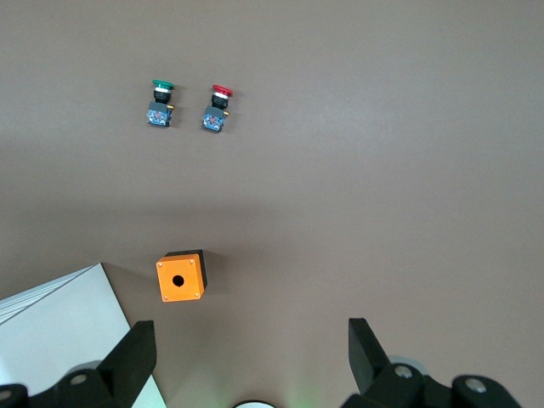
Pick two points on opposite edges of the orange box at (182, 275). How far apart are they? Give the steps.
Real size ~ 8.4 cm
Opposite edges: (158, 278), (205, 274)
Size in pixels = sqrt((205 - 158)**2 + (278 - 274)**2) = 47 px
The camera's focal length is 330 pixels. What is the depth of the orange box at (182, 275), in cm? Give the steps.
Distance = focal length * real size / size in pixels = 330 * 8.4 / 47 = 59.0 cm
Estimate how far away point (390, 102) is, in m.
0.603
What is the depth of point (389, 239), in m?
0.645
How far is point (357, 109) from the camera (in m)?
0.607
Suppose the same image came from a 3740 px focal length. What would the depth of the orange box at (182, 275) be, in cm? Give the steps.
Distance = focal length * real size / size in pixels = 3740 * 8.4 / 47 = 668.4 cm
